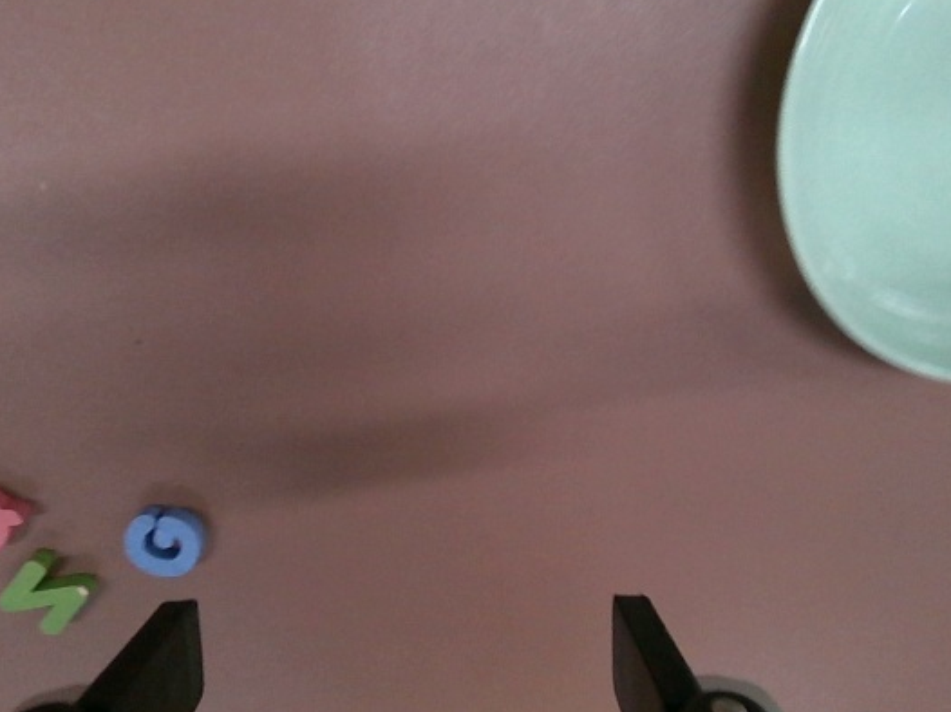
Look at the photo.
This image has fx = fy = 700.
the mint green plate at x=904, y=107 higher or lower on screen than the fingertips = higher
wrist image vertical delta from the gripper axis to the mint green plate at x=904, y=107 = up by 5.4 inches
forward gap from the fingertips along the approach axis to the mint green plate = 3.8 inches
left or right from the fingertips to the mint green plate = right
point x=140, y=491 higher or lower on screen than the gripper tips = higher
